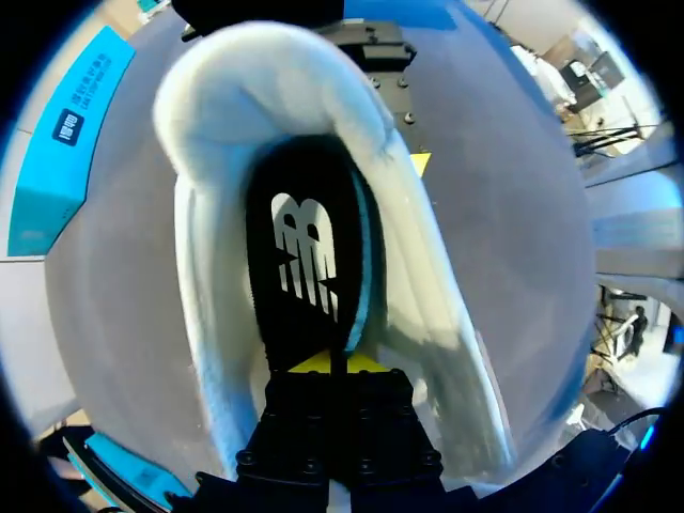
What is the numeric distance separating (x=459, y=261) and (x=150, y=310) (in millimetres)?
256

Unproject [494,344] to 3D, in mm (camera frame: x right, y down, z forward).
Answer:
(126, 68, 145)

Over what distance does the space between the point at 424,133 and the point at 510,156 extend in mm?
88

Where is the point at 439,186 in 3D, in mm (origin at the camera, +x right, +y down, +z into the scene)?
(71, -53, 143)

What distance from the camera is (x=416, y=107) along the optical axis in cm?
14.2

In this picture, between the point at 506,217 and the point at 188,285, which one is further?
the point at 506,217

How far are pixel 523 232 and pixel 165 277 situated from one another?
300mm

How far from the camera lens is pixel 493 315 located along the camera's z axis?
0.145 metres

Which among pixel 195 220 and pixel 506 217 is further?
pixel 506 217

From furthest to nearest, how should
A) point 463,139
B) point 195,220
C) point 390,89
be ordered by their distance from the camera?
point 463,139
point 390,89
point 195,220

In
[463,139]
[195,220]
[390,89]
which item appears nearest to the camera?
[195,220]

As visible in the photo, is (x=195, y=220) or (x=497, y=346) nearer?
(x=195, y=220)

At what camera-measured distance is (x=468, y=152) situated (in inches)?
5.61

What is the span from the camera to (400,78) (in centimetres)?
7.9

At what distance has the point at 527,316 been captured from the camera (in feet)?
0.475

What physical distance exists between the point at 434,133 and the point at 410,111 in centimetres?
7.7

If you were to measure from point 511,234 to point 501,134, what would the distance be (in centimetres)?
9.5

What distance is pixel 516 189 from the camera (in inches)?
5.62

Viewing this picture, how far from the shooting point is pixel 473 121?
14.2 centimetres

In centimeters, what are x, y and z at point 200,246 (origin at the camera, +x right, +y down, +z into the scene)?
(-4.4, -0.5, 6.1)

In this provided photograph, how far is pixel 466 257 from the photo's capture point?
0.144 metres

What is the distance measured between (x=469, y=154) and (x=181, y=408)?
345 millimetres

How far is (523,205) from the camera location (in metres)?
0.143
